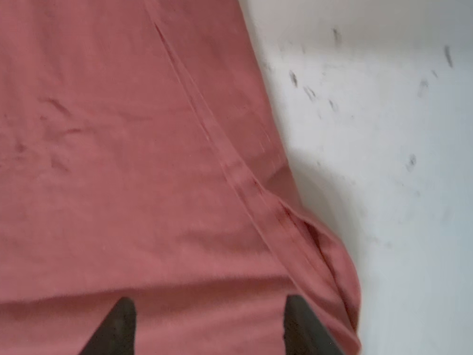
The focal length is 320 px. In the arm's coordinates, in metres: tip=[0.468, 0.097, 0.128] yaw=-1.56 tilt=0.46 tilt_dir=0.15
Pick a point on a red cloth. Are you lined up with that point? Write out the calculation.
Red cloth: pixel (14, 152)
Going straight down, the gripper lands at: (216, 209)
Error right in the image ≈ -0.147 m
Error up in the image ≈ 0.037 m
Image right, in the arm's axes = (cos(yaw), sin(yaw)) = (cos(-1.56), sin(-1.56)) = (0.011, -1.000)
Image up, in the arm's axes = (-sin(yaw), cos(yaw)) = (1.000, 0.011)
Move = error right × image right + error up × image up = -0.147 × (0.011, -1.000) + 0.037 × (1.000, 0.011) = (0.035, 0.147) m
Target = tip + move = (0.468, 0.097) + (0.035, 0.147) = (0.503, 0.244) m
Length of the move = √(0.035² + 0.147²) = 0.151 m
Lined up (within 0.02 m)? 0.151 ≥ 0.02, so no
